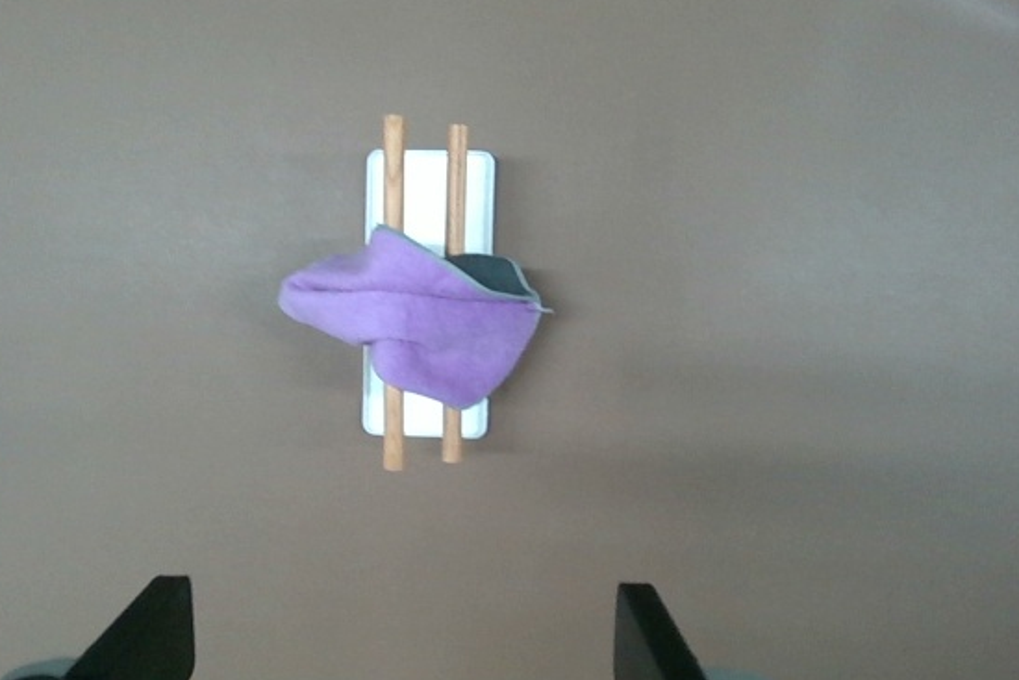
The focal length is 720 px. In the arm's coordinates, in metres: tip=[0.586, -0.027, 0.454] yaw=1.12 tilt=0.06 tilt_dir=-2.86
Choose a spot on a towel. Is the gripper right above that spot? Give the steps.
Towel: at (449, 325)
Spot straight below the gripper: (458, 414)
Error right in the image: about -0.005 m
Error up in the image: about 0.064 m
Image right, in the arm's axes = (cos(yaw), sin(yaw)) = (cos(1.12), sin(1.12)) = (0.436, 0.900)
Image up, in the arm's axes = (-sin(yaw), cos(yaw)) = (-0.900, 0.436)
Move = error right * image right + error up * image up = -0.005 * (0.436, 0.900) + 0.064 * (-0.900, 0.436) = (-0.060, 0.023) m
New position = tip + move = (0.586, -0.027) + (-0.060, 0.023) = (0.526, -0.004) m
Distance to move = sqrt((-0.060)^2 + 0.023^2) = 0.064 m
Lined up (within 0.02 m)? 0.064 >= 0.02, so no
